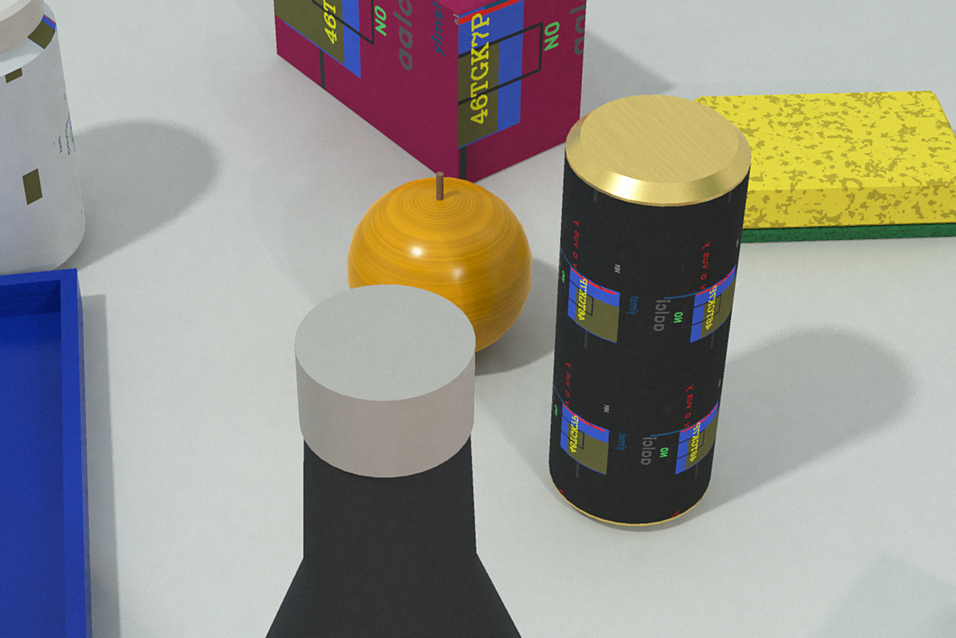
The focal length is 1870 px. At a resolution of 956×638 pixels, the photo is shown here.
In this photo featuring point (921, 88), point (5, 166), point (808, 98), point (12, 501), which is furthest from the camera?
point (921, 88)

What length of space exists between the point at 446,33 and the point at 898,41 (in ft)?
0.787

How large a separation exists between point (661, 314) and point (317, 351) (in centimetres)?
24.4

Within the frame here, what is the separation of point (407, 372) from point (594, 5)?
0.575m

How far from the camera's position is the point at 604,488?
58.6 centimetres

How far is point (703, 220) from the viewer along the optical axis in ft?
1.708

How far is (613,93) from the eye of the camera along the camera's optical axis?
79.7 centimetres

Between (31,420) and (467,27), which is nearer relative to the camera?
(31,420)

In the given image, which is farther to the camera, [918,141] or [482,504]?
[918,141]

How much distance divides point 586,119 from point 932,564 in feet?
0.596

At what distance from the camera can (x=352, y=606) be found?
1.084 ft

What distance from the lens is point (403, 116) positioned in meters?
0.751

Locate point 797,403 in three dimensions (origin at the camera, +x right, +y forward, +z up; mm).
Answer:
(110, 646, -29)

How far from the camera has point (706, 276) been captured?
53.5cm

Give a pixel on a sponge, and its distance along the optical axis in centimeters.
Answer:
(845,165), 71.0 centimeters

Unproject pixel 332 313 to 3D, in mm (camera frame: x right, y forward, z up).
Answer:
(-24, 316, 1)

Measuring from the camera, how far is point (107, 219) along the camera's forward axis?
0.723 m

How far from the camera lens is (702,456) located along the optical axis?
0.588 meters
